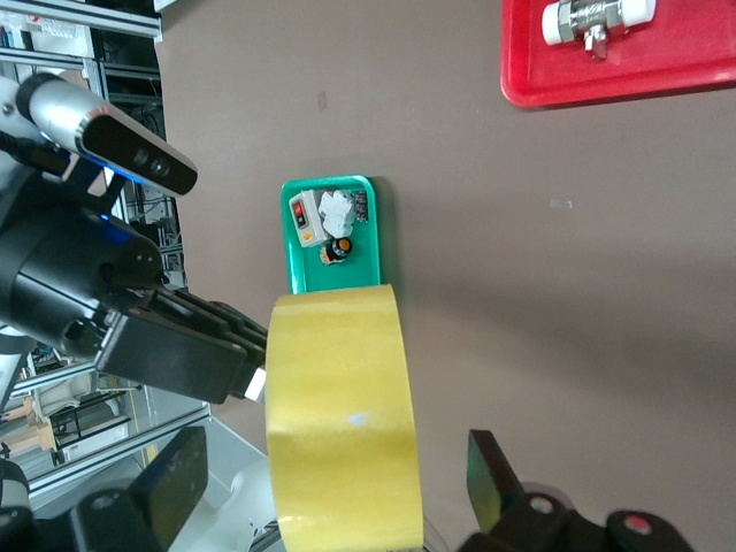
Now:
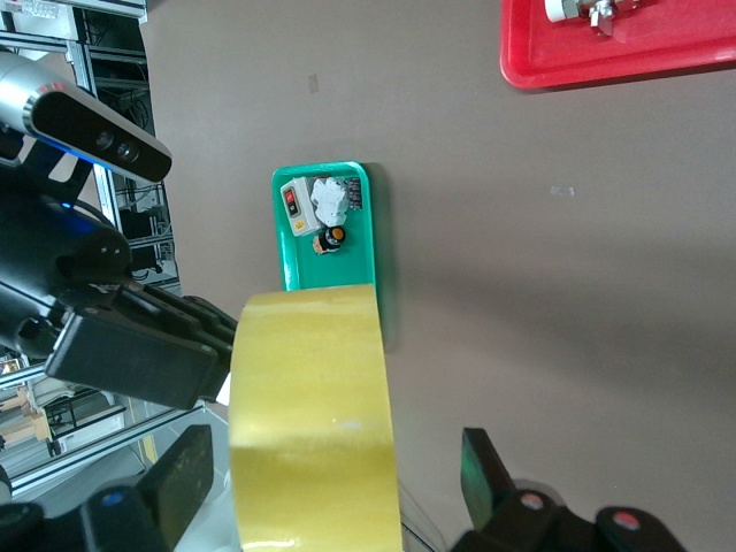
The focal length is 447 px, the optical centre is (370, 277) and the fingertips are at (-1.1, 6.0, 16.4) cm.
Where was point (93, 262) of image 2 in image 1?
[129, 269]
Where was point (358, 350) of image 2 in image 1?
[380, 342]
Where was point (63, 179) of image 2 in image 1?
[100, 194]
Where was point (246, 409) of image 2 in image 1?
[281, 397]
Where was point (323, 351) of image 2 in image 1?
[349, 343]
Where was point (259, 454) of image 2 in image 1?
[293, 436]
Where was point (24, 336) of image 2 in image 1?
[69, 337]
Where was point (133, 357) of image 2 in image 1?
[172, 353]
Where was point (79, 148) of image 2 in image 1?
[119, 165]
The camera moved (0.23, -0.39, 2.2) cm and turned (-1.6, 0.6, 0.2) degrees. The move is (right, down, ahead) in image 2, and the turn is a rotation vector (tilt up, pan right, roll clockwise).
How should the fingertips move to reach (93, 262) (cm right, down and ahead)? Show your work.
In image 1: (129, 269)
Lens distortion: small
Corrected for the turn = (129, 269) rotated by (1.6, -0.6, -0.2) degrees = (123, 257)
Parallax in x = 123 - 93 = 30 px
Pixels from centre = 123 - 370 = -247 px
Depth = (focal length × move right - pixels from centre × move ahead) / parallax = (447 × 0.23 - (-247) × 2.2) / 30 = (102.81 - (-543.4)) / 30 = 646.21 / 30 = 21.5 cm
Right of the camera ≈ -13.5 cm
Down from the camera ≈ -0.7 cm
Offset = (right, down, depth) - fingertips = (-13.5, -0.7, 21.5) - (-1.1, 6.0, 16.4) = (-12.4, -6.7, 5.1) cm
Would closing now pinch that exact spot? no
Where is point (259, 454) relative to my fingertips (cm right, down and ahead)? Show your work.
In image 1: (293, 436)
Lens distortion: small
Corrected for the turn = (293, 436) rotated by (1.6, -0.6, -0.2) degrees = (289, 423)
Parallax in y = 423 - 454 = -31 px
Pixels from centre = 423 - 277 = 146 px
Depth = (focal length × move down - pixels from centre × move ahead) / parallax = (447 × (-0.39) - 146 × 2.2) / (-31) = (-174.33 - 321.2) / (-31) = -495.53 / (-31) = 16.0 cm
Right of the camera = (x - centre x) × depth / focal length = (259 - 370) × 16.0 / 447 = -4.0 cm
Down from the camera = (y - centre y) × depth / focal length = (454 - 277) × 16.0 / 447 = 6.3 cm
Offset = (right, down, depth) - fingertips = (-4.0, 6.3, 16.0) - (-1.1, 6.0, 16.4) = (-2.9, 0.3, -0.4) cm
Would closing now pinch that exact spot? maybe
